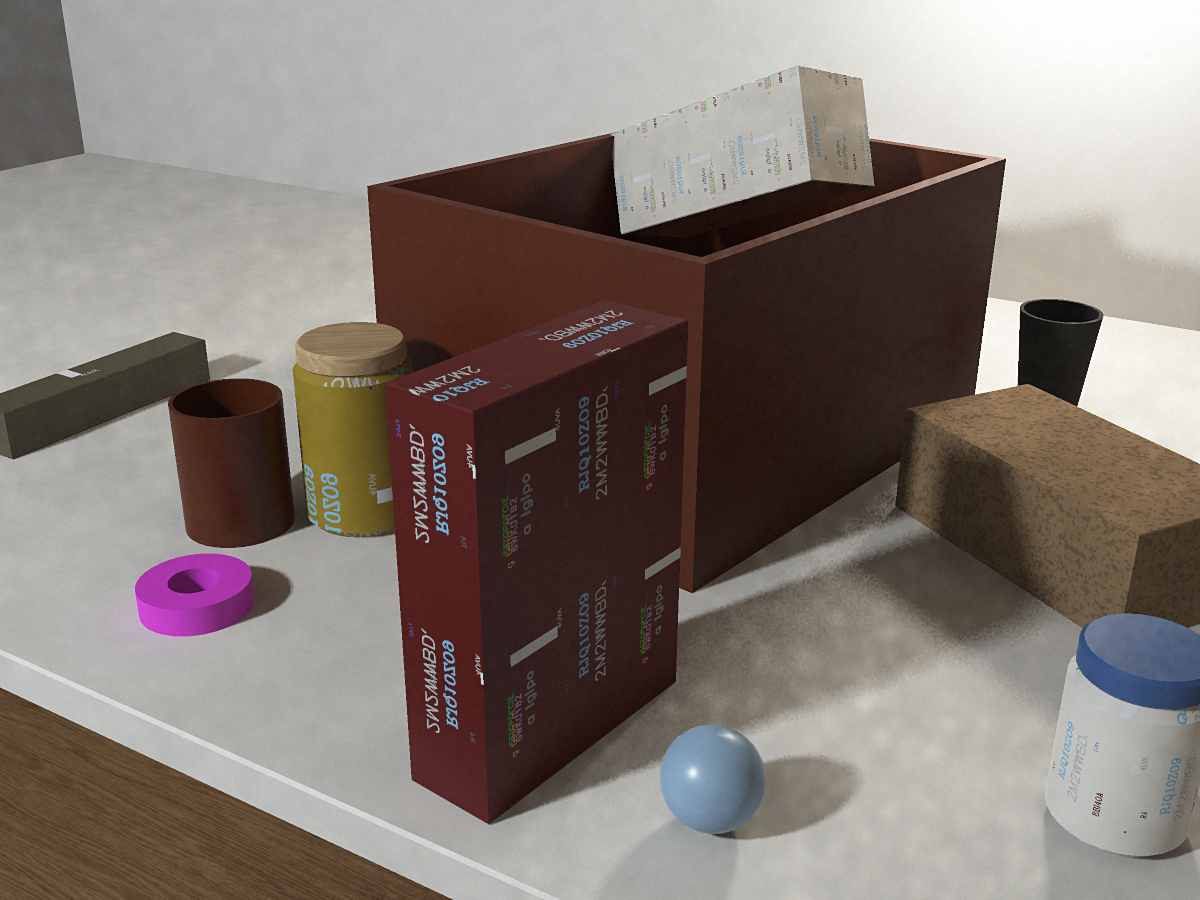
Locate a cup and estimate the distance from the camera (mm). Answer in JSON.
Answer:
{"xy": [1057, 345], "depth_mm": 1057}

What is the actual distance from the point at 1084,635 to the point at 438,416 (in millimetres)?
319

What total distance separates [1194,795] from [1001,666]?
0.548 ft

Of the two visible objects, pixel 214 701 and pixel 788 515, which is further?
pixel 788 515

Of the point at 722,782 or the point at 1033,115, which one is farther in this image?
the point at 1033,115

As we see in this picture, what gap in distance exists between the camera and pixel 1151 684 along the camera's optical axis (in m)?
0.581

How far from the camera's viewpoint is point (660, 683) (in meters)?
0.739

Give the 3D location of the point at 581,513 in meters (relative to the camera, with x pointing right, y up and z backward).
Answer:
(-0.009, -0.031, -0.633)

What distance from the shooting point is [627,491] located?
25.99 inches

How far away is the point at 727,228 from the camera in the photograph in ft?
3.998

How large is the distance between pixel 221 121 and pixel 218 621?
132.2cm

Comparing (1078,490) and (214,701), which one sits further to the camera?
(1078,490)

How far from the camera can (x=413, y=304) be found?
3.085 feet

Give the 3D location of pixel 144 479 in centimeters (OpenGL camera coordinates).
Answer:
(-34.8, -2.3, -99.7)

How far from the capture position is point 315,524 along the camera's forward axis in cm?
91.7

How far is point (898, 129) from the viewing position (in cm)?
141.4

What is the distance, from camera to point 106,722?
74.4cm

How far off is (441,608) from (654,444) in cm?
14.1
